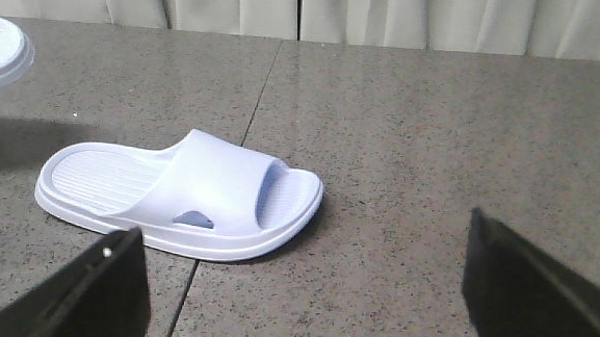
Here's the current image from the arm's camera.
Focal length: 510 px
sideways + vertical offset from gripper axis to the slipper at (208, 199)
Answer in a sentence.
Move 0.071 m left and 0.123 m down.

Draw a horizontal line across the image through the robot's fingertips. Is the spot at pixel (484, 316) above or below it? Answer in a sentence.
In the image, the spot at pixel (484, 316) is below the robot's fingertips.

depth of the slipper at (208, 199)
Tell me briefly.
Looks like 0.395 m.

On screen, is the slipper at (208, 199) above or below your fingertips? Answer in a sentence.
In the picture, the slipper at (208, 199) is above the fingertips.

